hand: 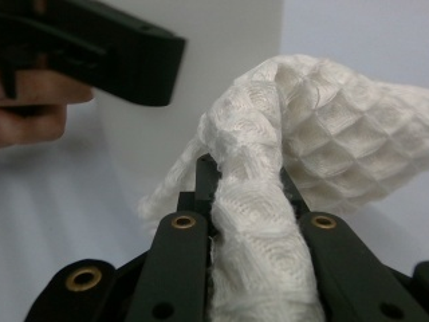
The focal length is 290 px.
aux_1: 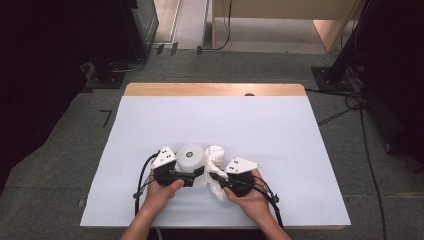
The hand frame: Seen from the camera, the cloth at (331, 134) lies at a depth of 11.1 centimetres.
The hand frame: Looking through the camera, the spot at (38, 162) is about 21.3 centimetres away.
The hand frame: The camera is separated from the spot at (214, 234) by 7.8 centimetres.
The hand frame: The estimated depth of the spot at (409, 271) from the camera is 13.1 centimetres.
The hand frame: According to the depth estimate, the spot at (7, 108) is 15.6 centimetres from the camera.
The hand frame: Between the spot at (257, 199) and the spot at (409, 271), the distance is 10.6 centimetres.
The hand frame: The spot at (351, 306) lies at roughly 5.1 centimetres from the camera.
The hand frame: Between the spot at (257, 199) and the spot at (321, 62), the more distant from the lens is the spot at (321, 62).
